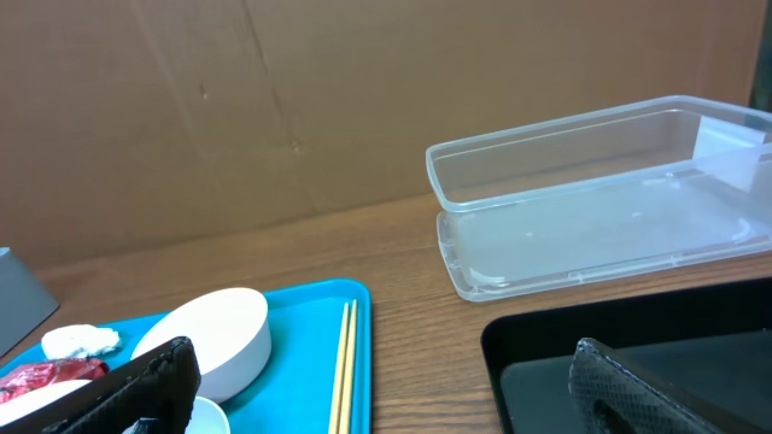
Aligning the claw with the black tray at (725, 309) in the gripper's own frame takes 10 in to the right and 4 in down.
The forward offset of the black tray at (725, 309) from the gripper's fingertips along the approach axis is 6 in.
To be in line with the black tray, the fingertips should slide 10 in to the right.
